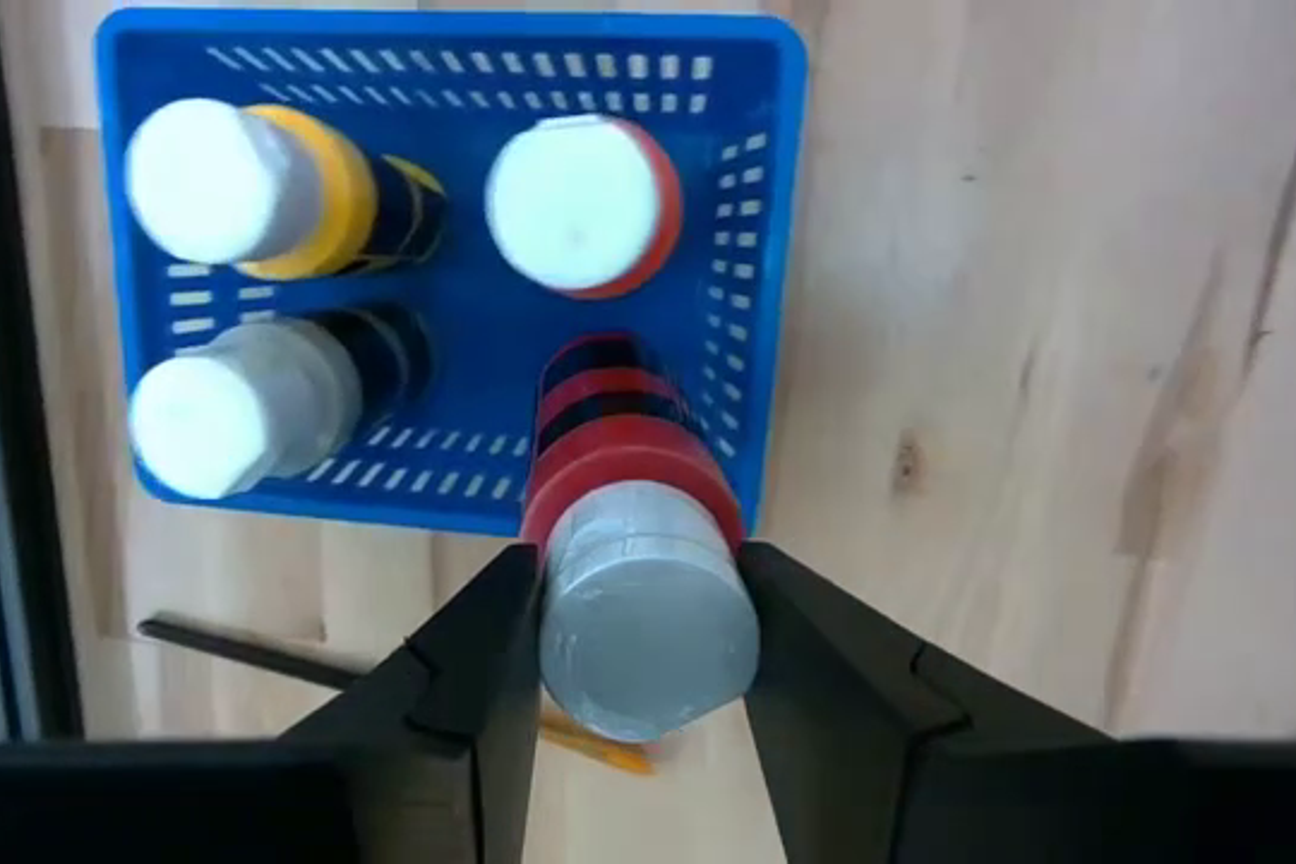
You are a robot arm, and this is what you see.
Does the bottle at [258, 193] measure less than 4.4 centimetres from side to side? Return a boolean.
true

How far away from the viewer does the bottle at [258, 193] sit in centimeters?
13 centimetres

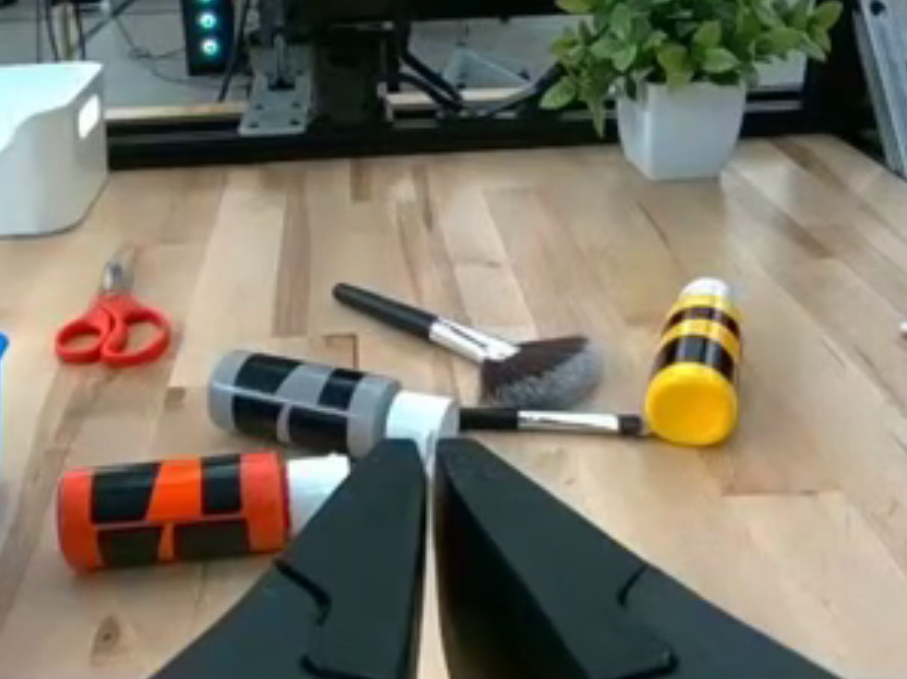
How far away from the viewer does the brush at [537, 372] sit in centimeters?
42 centimetres

